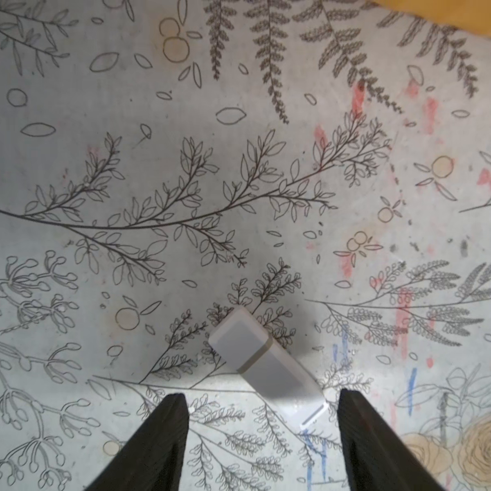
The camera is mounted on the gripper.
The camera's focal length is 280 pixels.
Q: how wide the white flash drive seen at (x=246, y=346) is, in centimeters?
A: 1.9
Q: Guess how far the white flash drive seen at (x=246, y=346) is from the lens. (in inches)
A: 4.1
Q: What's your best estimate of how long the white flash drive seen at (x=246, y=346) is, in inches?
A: 2.1
